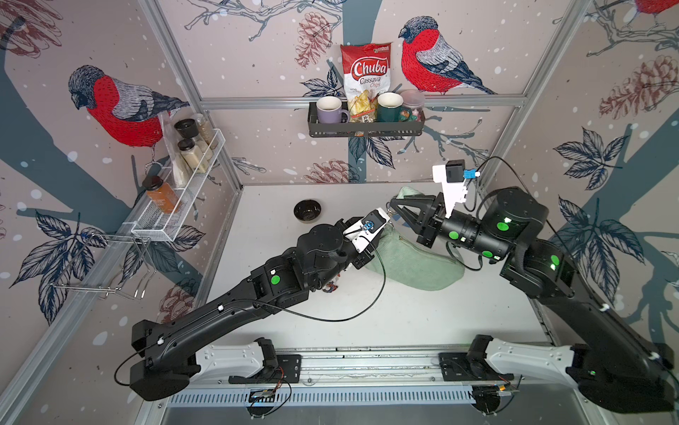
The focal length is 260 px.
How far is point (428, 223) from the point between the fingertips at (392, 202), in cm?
8.1
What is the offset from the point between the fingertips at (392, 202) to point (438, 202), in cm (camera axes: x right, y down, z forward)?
7.5, 0.0, -4.2
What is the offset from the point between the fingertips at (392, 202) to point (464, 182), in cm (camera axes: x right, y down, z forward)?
10.1, -3.2, -8.4
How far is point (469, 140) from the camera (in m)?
1.13
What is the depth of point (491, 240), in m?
0.41
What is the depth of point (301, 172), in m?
1.24
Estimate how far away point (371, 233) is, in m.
0.46
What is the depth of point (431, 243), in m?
0.44
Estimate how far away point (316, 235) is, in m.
0.41
